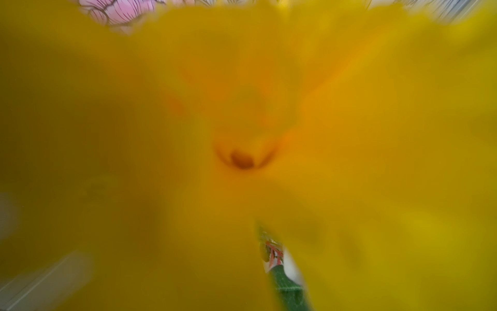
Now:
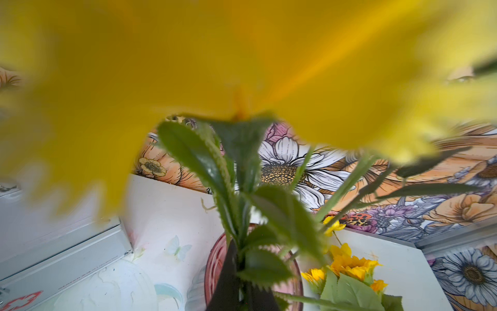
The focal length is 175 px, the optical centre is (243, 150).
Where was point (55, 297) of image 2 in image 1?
out of view
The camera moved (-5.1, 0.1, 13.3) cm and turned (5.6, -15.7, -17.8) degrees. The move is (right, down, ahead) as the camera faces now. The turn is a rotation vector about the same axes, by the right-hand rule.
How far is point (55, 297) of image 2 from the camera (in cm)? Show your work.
In image 1: out of view, so can't triangulate
Estimated depth ~ 26.1 cm
